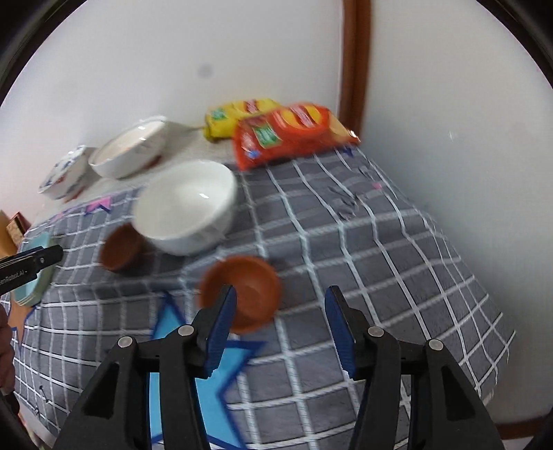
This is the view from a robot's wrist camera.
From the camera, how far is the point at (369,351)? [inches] 2.7
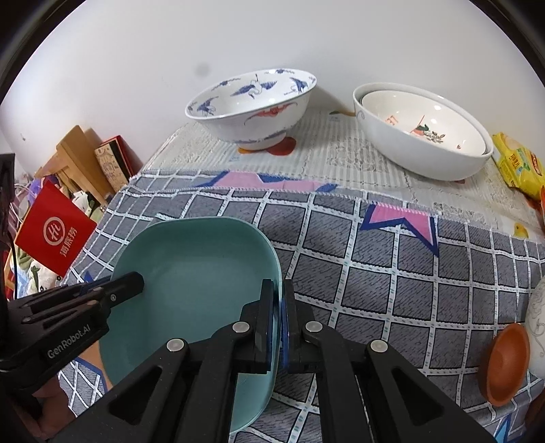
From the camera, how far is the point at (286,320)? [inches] 3.2
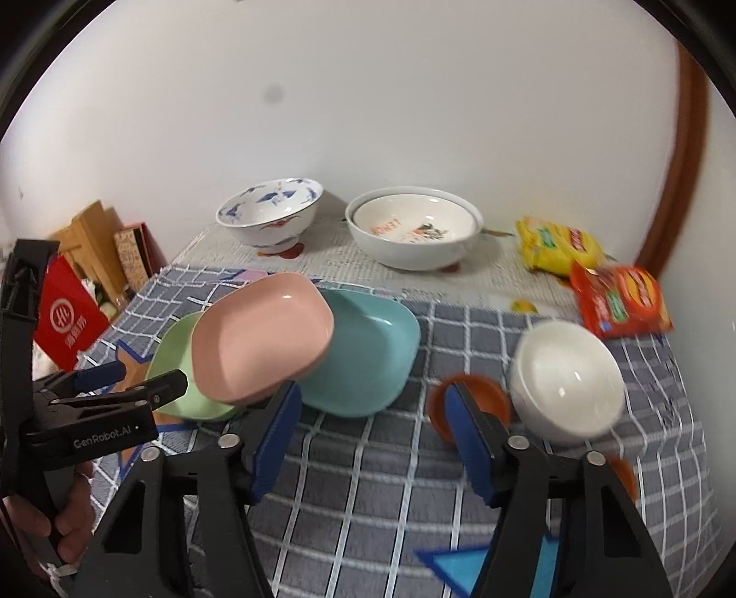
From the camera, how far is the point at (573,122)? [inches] 12.0
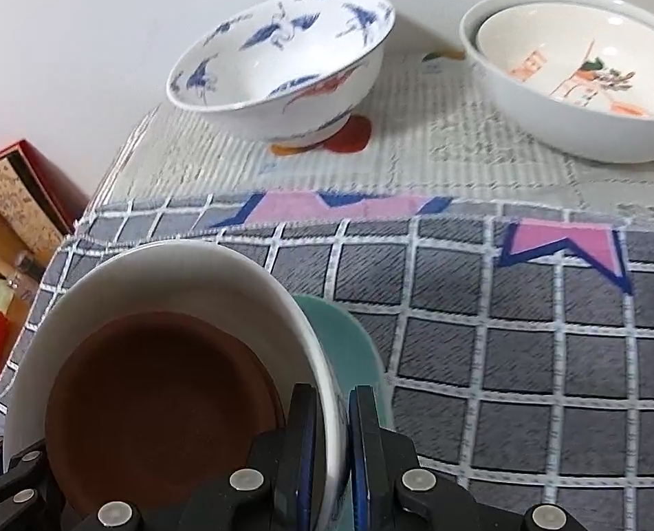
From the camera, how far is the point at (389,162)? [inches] 11.4
